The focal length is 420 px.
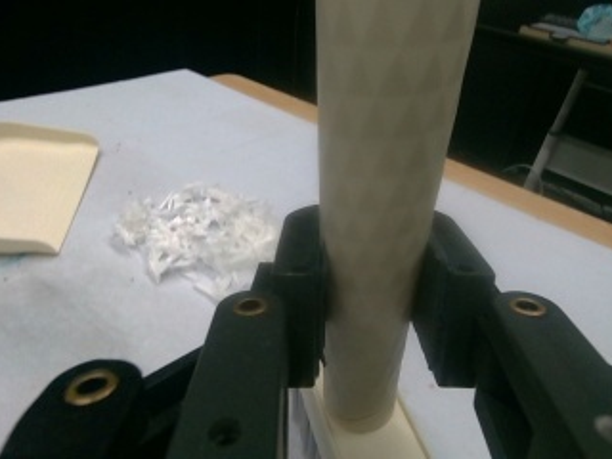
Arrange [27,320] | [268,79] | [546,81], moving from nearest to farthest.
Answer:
[27,320], [546,81], [268,79]

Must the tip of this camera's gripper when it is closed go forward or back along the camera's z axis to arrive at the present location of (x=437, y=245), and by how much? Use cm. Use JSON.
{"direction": "back", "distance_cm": 2.8}

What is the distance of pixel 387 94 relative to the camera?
0.06 metres

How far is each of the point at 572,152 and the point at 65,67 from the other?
1595 millimetres

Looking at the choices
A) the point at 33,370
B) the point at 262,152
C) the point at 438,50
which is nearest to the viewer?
the point at 438,50

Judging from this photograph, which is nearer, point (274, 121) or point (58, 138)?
point (58, 138)

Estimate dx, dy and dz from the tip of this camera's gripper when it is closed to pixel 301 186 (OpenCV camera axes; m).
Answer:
(-0.020, -0.051, 0.323)

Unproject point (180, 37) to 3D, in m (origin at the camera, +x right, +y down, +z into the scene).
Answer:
(-0.370, -0.571, 1.255)

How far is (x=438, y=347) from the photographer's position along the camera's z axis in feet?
0.26

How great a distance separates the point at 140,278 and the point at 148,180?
0.14 metres

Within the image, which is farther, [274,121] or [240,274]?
[274,121]

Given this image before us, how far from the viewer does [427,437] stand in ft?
0.74

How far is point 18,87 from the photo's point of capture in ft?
3.15

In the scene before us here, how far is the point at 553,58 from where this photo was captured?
38.69 inches

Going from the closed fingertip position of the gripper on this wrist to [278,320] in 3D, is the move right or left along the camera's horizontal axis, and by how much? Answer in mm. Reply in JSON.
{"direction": "left", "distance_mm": 20}

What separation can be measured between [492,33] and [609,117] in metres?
0.60

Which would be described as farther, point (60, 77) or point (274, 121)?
point (60, 77)

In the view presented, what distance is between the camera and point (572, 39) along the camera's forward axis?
996 millimetres

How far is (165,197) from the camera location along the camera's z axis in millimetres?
396

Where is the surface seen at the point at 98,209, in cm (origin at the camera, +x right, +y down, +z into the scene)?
(-17.9, -1.7, 37.2)

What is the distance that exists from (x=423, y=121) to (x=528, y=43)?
118.3 cm

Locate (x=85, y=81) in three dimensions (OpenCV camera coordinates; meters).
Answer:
(-0.554, -0.373, 1.077)

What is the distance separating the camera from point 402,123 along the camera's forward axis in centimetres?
6.4

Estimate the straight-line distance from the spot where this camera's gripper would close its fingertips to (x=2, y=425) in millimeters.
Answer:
218

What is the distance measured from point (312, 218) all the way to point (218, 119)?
1.617 feet

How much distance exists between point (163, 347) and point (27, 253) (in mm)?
144

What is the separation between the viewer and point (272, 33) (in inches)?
62.23
